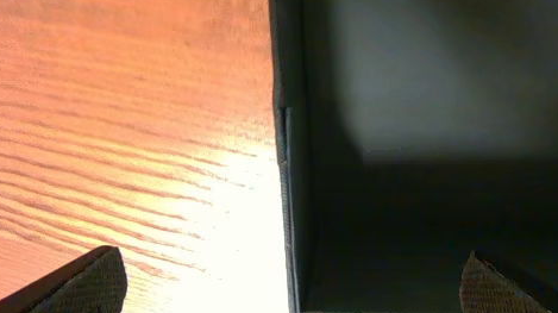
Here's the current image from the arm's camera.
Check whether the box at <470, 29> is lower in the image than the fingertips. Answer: No.
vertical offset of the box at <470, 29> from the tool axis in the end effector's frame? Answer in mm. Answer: The gripper's vertical error to the box at <470, 29>, expressed in its own frame, is 34 mm up.
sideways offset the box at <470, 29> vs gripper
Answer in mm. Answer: For the box at <470, 29>: 90 mm to the right.
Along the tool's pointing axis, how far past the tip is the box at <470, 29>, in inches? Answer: I'd say 4.8 in.
